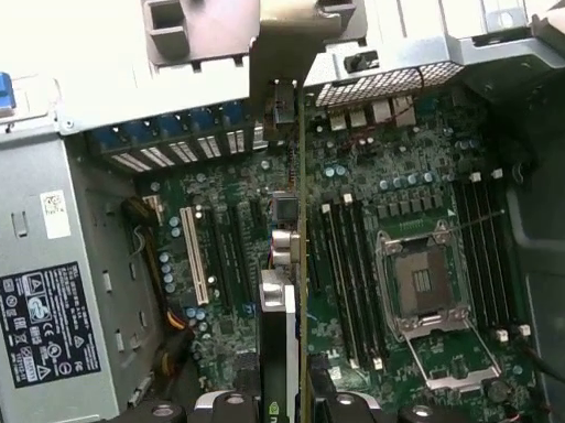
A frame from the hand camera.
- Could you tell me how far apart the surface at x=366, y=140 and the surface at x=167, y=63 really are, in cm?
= 19.8
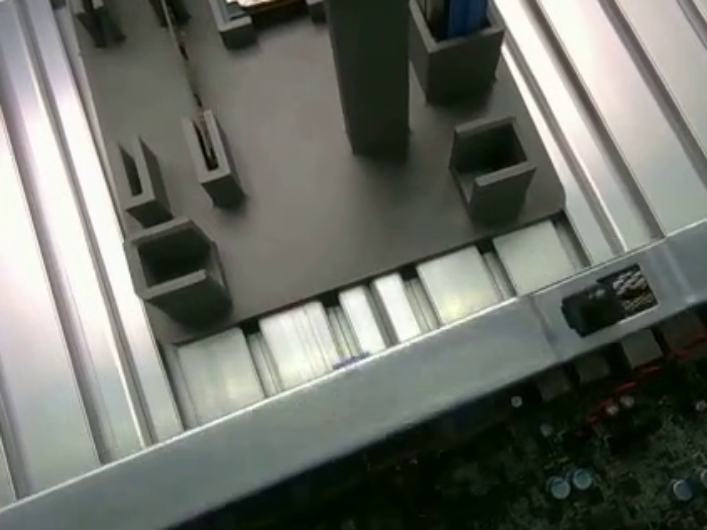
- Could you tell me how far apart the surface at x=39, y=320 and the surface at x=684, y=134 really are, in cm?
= 34.0
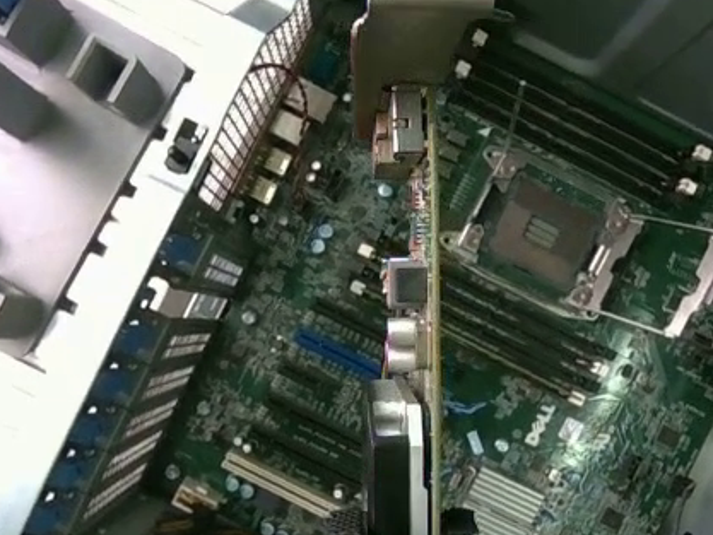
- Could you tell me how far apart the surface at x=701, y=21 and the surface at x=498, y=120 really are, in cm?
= 12.0
